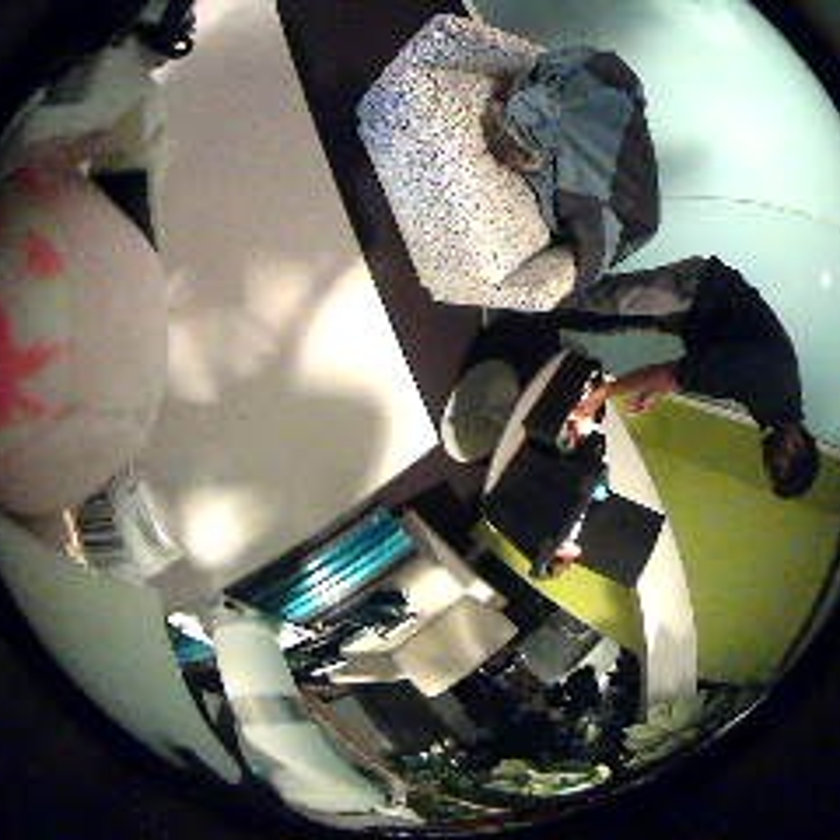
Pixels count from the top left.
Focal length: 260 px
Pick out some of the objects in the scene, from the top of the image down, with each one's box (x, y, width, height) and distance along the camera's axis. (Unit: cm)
- white table: [140, 0, 298, 602], 17.1 cm
- speckled armchair: [357, 14, 217, 298], 63.2 cm
- teal striped object: [245, 508, 171, 115], 29.9 cm

